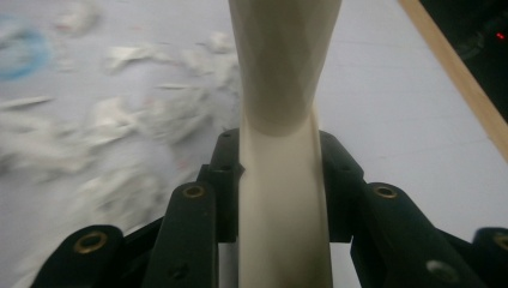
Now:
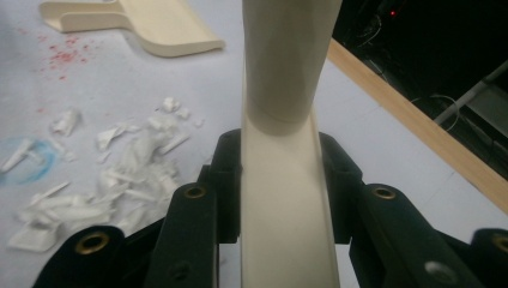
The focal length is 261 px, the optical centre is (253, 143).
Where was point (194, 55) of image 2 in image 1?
out of view
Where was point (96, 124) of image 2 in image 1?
[116, 35]
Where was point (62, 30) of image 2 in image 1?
out of view
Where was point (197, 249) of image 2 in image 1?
on the gripper
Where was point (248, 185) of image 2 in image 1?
moved
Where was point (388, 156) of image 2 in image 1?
[486, 212]
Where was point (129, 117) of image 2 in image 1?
[162, 40]
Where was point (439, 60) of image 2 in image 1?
out of view
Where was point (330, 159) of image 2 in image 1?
on the gripper
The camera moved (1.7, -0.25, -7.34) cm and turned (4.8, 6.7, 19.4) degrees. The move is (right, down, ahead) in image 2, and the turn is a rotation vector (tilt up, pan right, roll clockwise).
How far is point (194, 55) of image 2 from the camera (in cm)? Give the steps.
Same point in image 1: out of view, so can't triangulate
Depth by eye: about 32.6 cm
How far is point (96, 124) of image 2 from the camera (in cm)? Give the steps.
Same point in image 1: (116, 35)
Lens distortion: small
Corrected for the turn = (116, 35) rotated by (-4.8, -6.7, -19.4) degrees = (52, 111)
Disparity in x = 52 - 96 = -44 px
Pixels from centre = 52 - 253 = -201 px
Depth = (focal length * move right - pixels from centre * move ahead) / disparity = (261 * 1.7 - (-201) * (-7.34)) / (-44) = (443.7 - 1475.34) / (-44) = -1031.64 / (-44) = 23.4 cm
